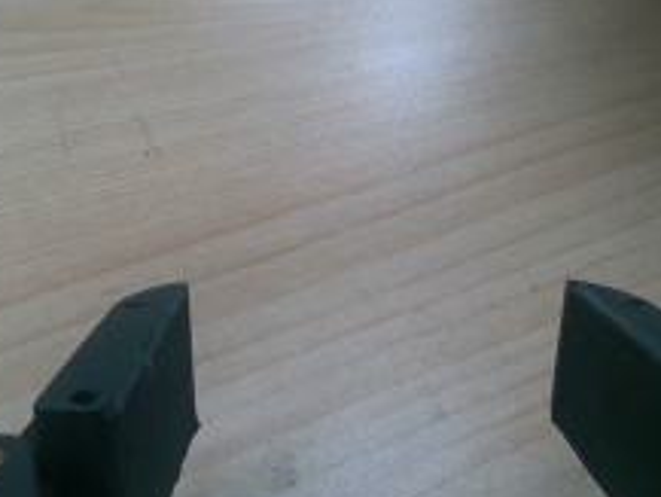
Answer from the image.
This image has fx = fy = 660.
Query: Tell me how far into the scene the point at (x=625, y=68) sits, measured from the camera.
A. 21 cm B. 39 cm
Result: A.
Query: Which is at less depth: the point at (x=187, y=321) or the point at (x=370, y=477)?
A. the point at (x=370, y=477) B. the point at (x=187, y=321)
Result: B.
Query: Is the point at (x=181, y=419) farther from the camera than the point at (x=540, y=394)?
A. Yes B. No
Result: B.
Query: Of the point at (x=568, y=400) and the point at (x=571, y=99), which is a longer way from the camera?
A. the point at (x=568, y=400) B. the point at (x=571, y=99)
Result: B.
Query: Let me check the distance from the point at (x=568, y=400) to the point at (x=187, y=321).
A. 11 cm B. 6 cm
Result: B.
